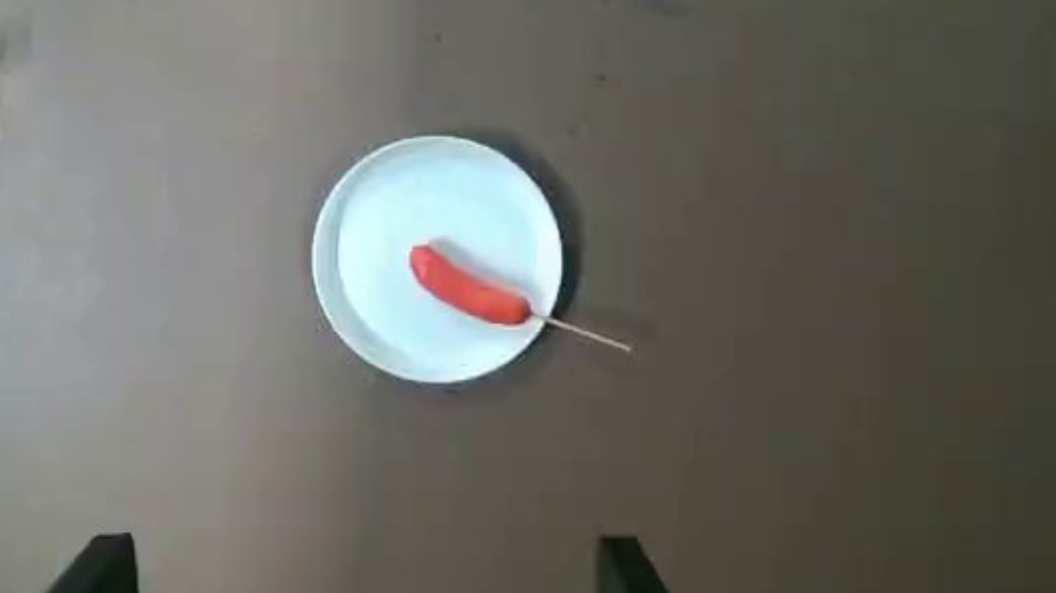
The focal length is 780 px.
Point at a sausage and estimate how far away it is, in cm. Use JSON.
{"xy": [455, 286], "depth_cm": 56.9}
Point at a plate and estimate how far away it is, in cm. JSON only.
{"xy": [455, 195], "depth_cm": 57.7}
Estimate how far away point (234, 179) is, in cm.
59.7
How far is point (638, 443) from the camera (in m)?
0.602
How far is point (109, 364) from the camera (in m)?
0.633
